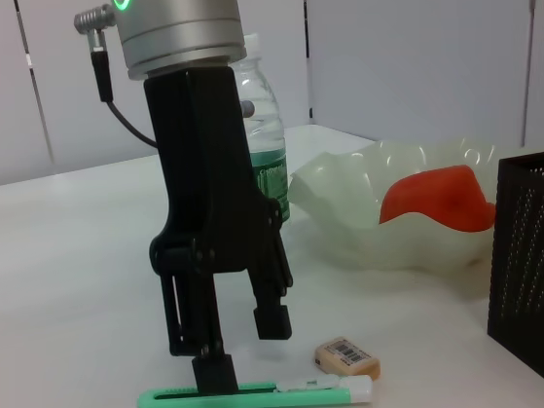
* **point-to-point distance the art knife at (252, 396)–the eraser at (346, 356) (cm):** 5.9
* **the eraser tip-to-tip length (cm):** 3.7
